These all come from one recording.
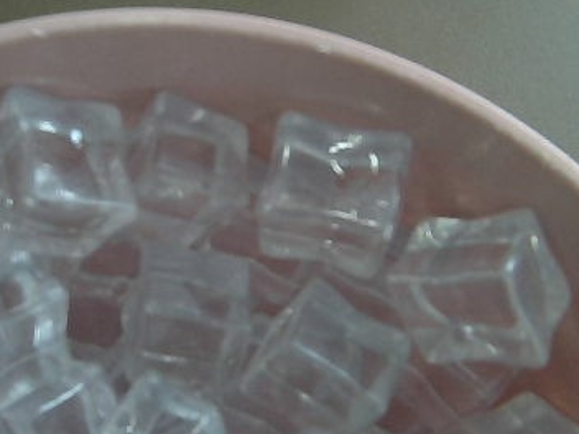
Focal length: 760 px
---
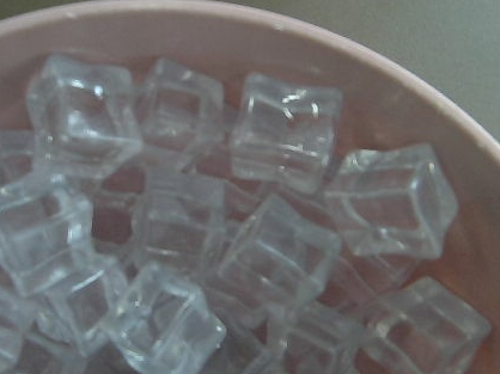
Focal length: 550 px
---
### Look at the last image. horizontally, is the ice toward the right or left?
Right.

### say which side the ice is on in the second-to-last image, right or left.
Right.

